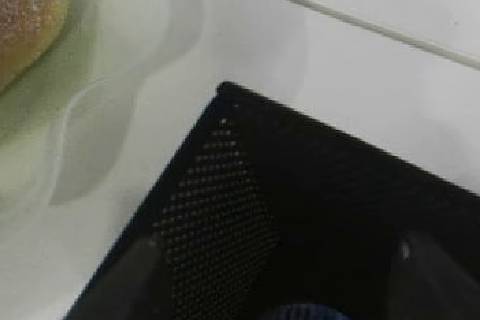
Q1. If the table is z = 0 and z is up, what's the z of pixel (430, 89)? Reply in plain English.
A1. It's 0.0 centimeters up.

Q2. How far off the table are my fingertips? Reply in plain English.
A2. I'd estimate 10.7 centimeters.

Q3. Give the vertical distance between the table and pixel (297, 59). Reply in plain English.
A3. It's 0.0 centimeters up.

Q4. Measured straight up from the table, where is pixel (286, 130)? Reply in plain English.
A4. Its height is 10.3 centimeters.

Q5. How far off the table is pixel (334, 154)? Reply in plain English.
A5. Its height is 10.0 centimeters.

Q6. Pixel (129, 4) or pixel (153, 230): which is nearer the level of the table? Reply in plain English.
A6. It's pixel (129, 4).

